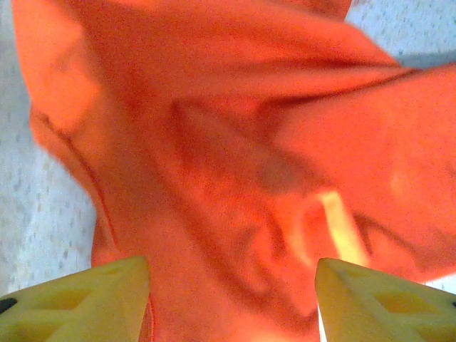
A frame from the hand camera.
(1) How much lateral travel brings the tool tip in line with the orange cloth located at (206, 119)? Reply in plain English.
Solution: Just about 1.6 cm to the left.
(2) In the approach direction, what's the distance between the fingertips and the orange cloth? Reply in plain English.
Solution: 10.0 cm from the fingertips.
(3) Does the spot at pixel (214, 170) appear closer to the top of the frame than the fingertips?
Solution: Yes.
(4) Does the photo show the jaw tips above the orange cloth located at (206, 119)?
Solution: No.
